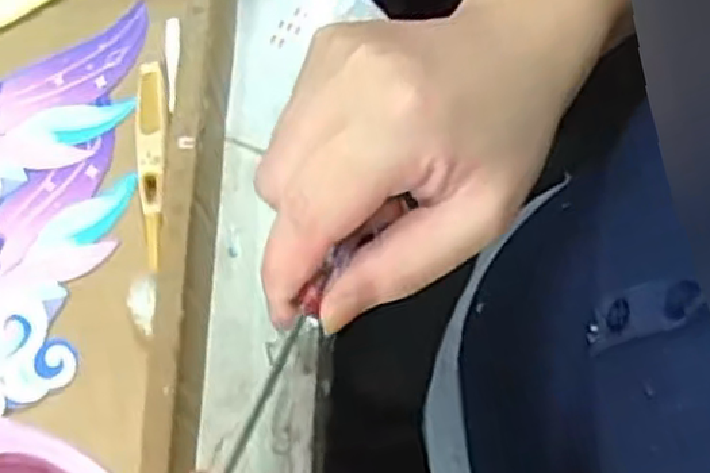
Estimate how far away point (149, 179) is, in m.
0.432
